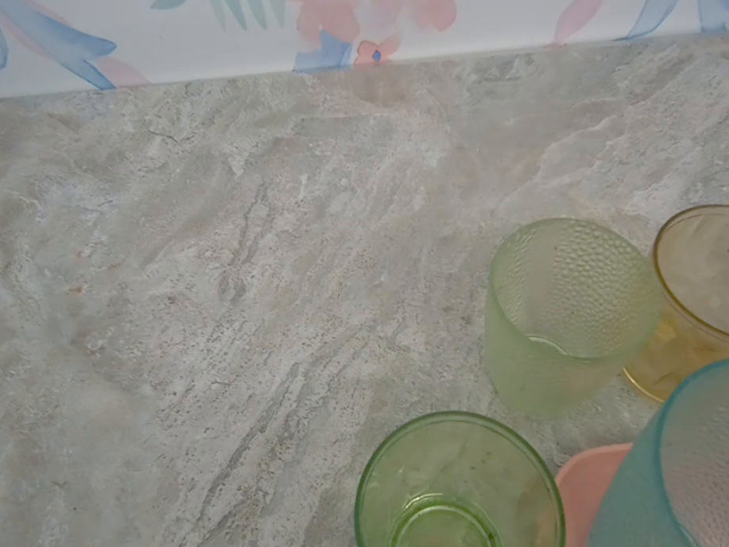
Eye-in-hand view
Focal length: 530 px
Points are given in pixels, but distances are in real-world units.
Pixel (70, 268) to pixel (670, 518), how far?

14.4 inches

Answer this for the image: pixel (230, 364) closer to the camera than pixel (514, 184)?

Yep

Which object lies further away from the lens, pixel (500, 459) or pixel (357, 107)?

Pixel (357, 107)

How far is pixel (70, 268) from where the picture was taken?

14.4 inches

